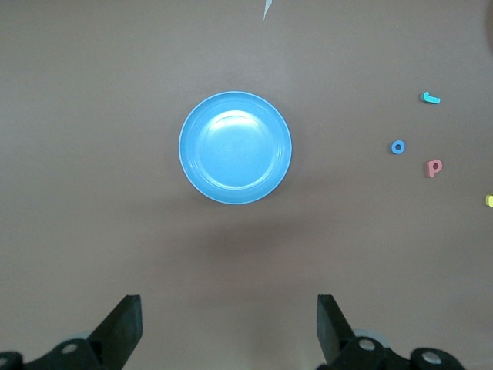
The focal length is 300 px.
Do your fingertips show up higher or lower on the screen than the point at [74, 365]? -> higher
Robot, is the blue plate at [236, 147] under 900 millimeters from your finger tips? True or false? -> true
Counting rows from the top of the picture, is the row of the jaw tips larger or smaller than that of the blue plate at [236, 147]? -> larger
